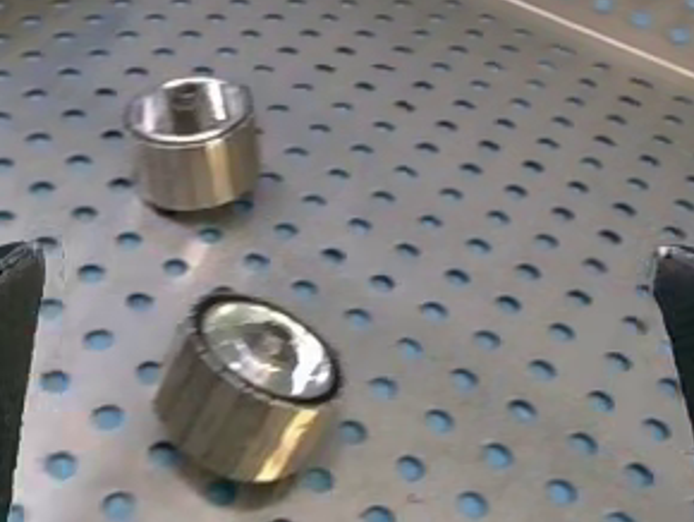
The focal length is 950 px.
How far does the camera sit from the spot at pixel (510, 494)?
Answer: About 21.3 cm from the camera.
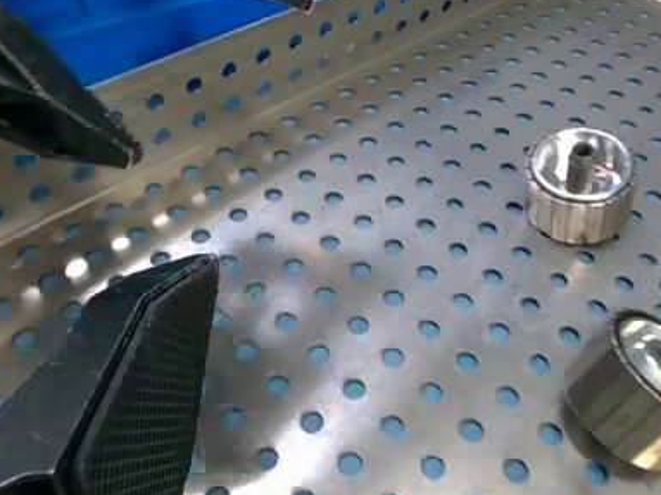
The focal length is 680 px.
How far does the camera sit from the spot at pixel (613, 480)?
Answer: About 17.0 cm from the camera.
